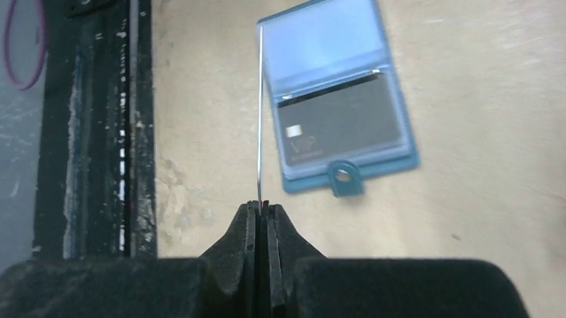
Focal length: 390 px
The real width of the dark credit card near (337, 120) is roughly 5.6 cm.
Along its longest axis, the dark credit card near (337, 120) measures 8.8 cm.
